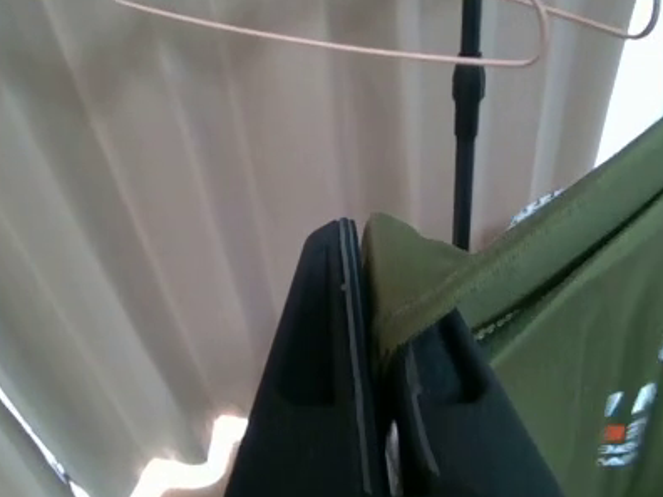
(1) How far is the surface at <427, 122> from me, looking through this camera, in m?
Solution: 1.000 m.
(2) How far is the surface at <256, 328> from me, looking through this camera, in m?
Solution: 1.030 m.
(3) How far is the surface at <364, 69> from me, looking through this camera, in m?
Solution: 0.878 m.
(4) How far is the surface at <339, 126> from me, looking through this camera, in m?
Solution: 0.906 m.
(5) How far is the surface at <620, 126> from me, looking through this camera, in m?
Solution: 1.355 m.
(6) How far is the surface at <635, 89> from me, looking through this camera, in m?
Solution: 1.292 m.
